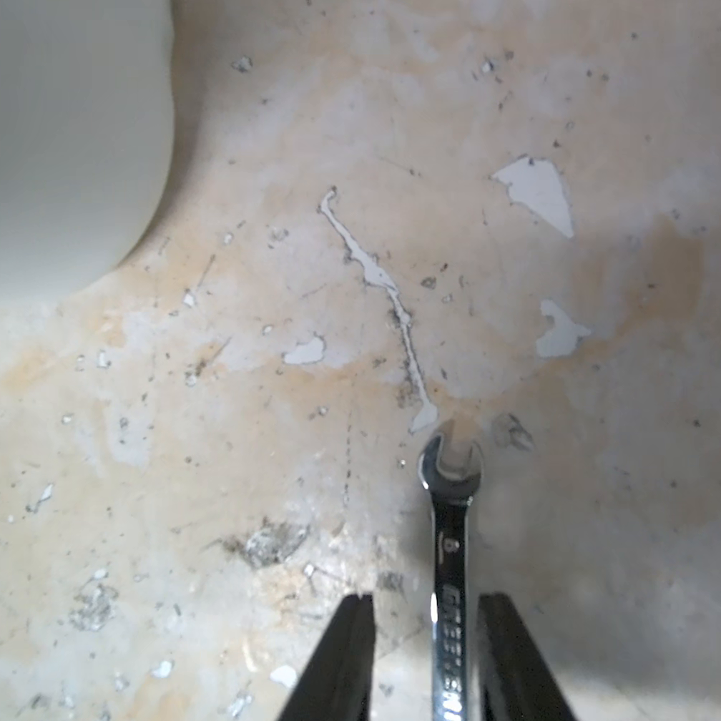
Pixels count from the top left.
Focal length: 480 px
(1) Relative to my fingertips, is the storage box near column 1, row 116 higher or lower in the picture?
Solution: higher
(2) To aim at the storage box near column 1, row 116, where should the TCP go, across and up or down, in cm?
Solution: left: 5.3 cm, then up: 8.6 cm
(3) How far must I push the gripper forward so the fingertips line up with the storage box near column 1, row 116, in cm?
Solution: 0.8 cm
